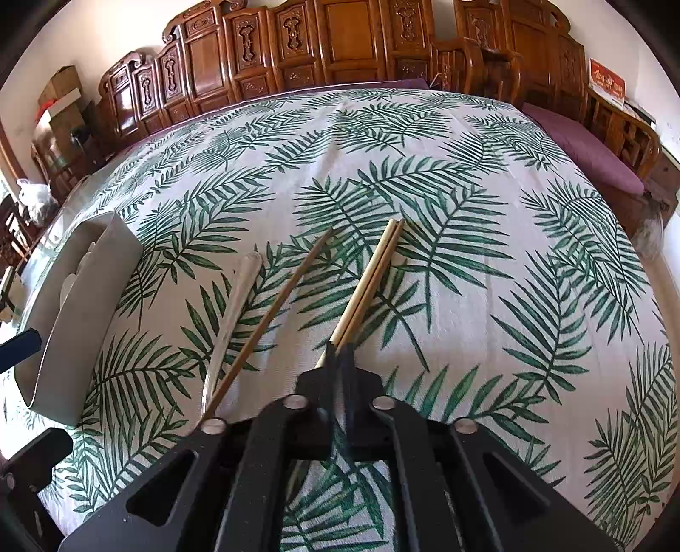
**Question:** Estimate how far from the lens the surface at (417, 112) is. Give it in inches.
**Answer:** 12.2 in or so.

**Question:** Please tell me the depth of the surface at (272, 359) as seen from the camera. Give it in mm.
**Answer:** The depth is 136 mm.

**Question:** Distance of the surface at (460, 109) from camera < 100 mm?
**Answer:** No.

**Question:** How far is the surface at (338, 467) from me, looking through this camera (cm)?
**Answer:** Around 10.1 cm.

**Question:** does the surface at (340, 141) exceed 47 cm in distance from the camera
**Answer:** No.

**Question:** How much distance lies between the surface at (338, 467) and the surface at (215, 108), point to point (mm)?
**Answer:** That's roughly 1421 mm.

